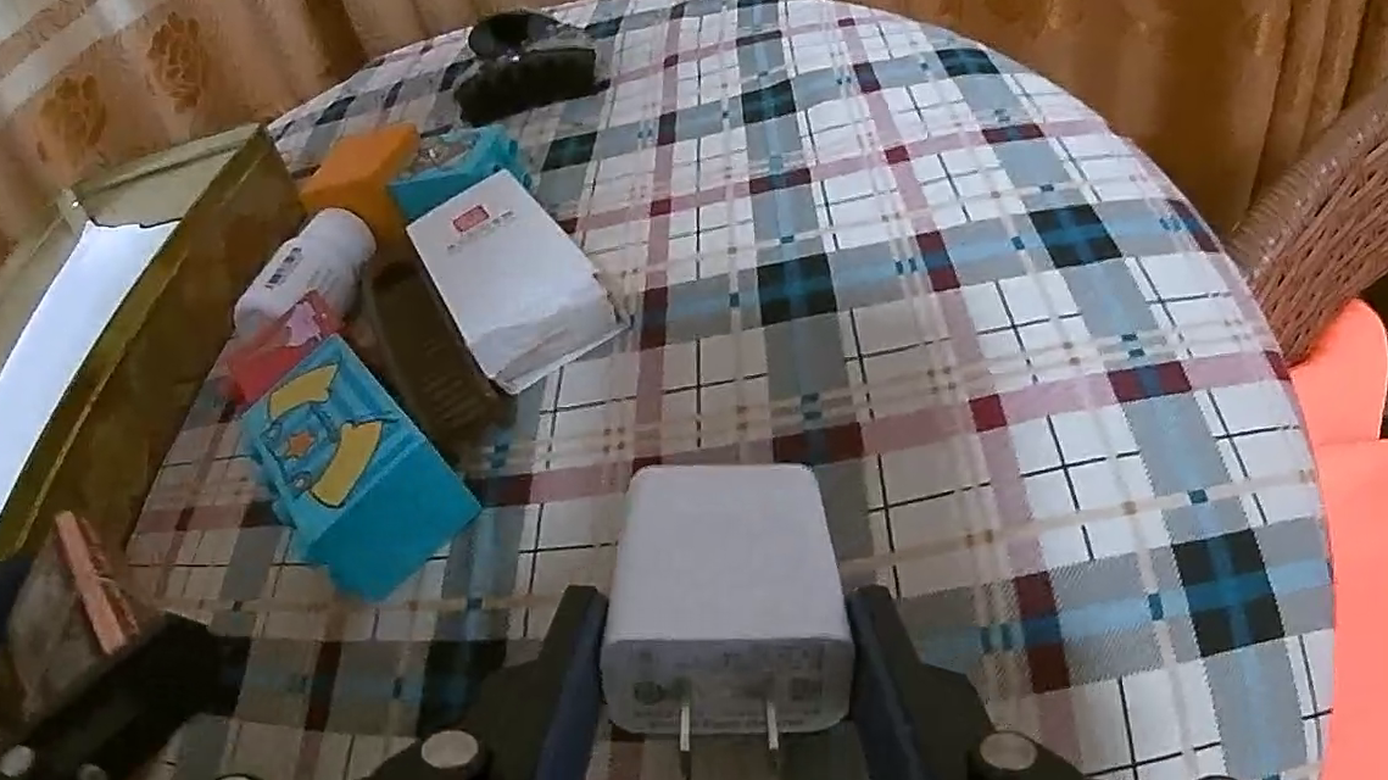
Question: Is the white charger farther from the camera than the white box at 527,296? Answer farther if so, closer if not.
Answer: Closer

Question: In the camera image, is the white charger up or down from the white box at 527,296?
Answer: Down

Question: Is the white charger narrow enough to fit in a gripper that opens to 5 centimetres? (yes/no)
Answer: Yes

